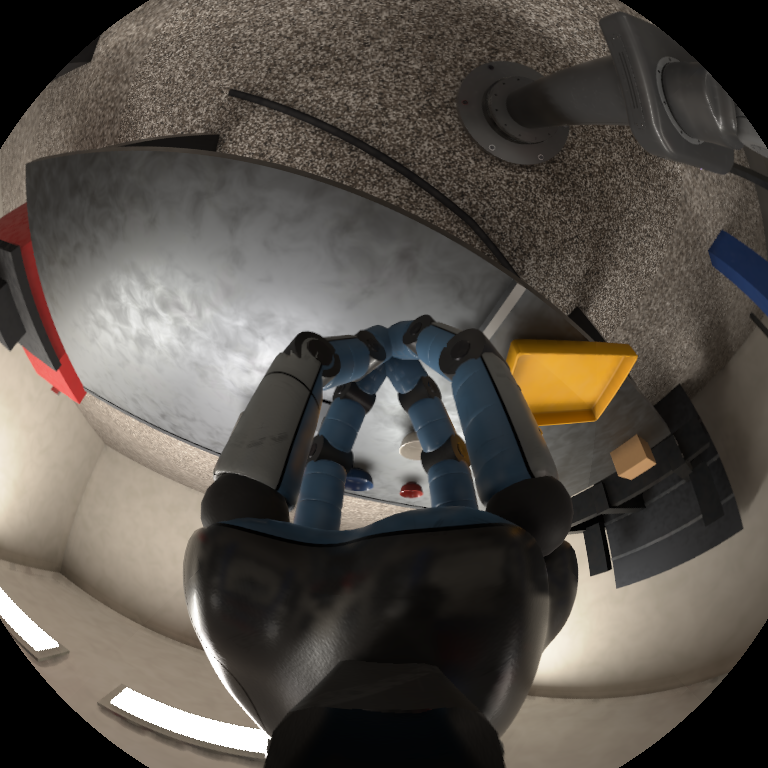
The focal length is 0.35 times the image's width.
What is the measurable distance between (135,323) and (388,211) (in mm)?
595

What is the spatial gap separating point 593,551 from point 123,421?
19.066 feet

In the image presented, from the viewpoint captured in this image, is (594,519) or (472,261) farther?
(594,519)

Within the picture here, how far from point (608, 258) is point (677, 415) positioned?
1.983 metres

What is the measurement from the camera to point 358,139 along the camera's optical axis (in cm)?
73.3

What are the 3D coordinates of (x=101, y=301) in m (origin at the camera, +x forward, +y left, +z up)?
(0.372, 0.675, 0.197)

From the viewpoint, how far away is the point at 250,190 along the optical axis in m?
0.268

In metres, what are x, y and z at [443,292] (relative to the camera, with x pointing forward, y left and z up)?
(0.380, -0.088, 0.136)

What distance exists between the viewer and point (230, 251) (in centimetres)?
33.4

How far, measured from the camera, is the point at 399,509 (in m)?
3.717

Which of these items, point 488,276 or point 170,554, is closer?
point 488,276

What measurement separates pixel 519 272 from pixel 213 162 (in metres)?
1.303

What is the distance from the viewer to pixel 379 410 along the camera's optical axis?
592 mm

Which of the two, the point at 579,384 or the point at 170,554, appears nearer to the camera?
the point at 579,384

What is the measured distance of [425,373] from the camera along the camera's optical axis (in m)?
0.133

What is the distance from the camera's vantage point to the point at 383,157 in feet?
2.573

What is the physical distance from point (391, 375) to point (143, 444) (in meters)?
4.998

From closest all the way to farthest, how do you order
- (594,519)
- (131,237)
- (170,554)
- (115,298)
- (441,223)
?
(131,237)
(115,298)
(441,223)
(594,519)
(170,554)

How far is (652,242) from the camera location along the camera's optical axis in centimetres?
82.2

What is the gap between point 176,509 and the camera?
3949 mm

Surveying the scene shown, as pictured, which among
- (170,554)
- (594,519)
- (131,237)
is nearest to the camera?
(131,237)

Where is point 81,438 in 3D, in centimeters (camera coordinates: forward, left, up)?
(281.5, 591.3, -106.5)

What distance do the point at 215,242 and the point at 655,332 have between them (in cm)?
240.1
